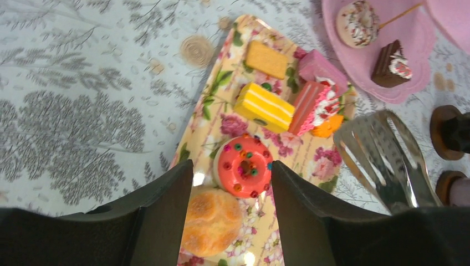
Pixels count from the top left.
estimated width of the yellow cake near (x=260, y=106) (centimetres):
4
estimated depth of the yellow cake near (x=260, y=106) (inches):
10
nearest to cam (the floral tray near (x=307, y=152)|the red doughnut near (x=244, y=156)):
red doughnut
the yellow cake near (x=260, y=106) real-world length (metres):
0.07
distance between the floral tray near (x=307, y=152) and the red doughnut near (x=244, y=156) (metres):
0.11
